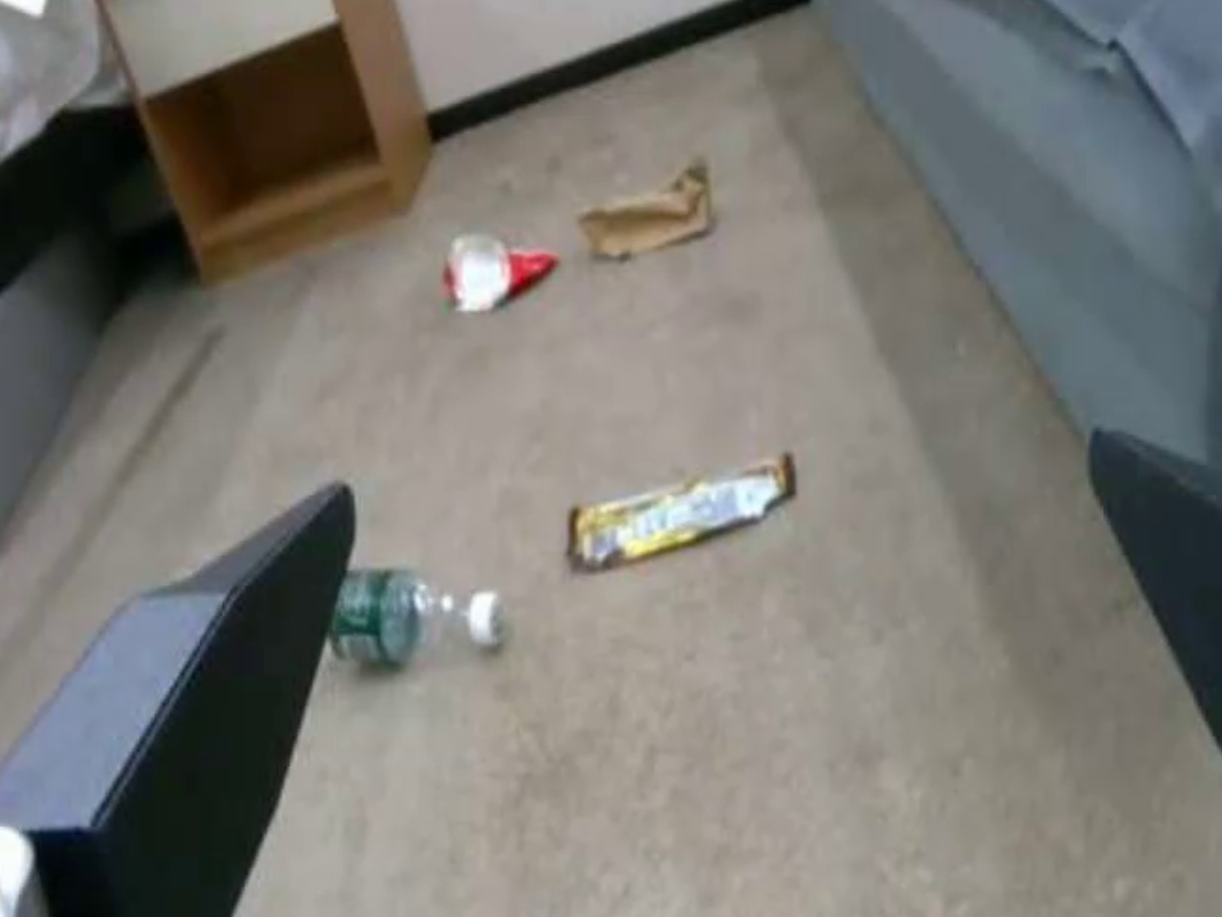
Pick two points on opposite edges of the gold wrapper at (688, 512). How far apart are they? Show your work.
Physical size ≈ 20.5 cm
Opposite edges: (570, 543), (796, 485)
Apparent size = √((796 − 570)² + (543 − 485)²) = 233 px
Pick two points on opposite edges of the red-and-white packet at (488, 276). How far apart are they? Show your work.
Physical size ≈ 12.1 cm
Opposite edges: (445, 266), (529, 287)
Apparent size = √((529 − 445)² + (287 − 266)²) = 87 px
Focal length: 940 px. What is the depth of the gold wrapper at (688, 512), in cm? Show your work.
Distance = focal length × physical size / apparent size = 940 × 20.5 / 233 = 82.7 cm
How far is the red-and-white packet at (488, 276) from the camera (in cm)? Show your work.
Distance = focal length × physical size / apparent size = 940 × 12.1 / 87 = 130.7 cm
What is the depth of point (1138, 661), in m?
0.591
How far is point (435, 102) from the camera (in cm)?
193.3
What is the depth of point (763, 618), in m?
0.714
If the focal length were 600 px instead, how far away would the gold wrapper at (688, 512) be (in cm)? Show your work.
Distance = focal length × physical size / apparent size = 600 × 20.5 / 233 = 52.8 cm
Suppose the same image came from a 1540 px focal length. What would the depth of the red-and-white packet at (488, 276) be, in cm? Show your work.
Distance = focal length × physical size / apparent size = 1540 × 12.1 / 87 = 214.2 cm
